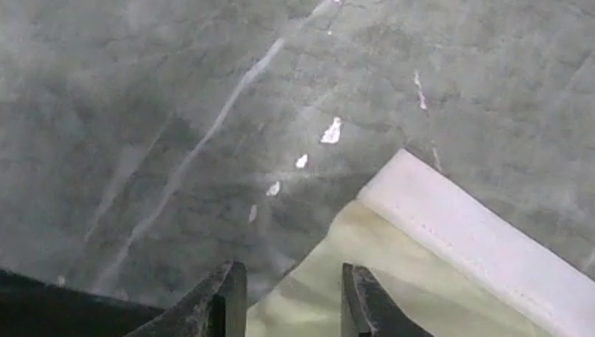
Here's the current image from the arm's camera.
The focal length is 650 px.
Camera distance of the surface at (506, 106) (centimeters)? 13.8 centimeters from the camera.
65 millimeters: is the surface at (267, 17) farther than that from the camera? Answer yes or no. Yes.
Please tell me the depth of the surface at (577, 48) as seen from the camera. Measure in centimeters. Close to 13.0 centimeters.
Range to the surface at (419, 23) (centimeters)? The camera is 13.9 centimeters from the surface at (419, 23).
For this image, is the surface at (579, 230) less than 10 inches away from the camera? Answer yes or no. Yes.
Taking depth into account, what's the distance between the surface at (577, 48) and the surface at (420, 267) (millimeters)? Just about 59 millimeters.
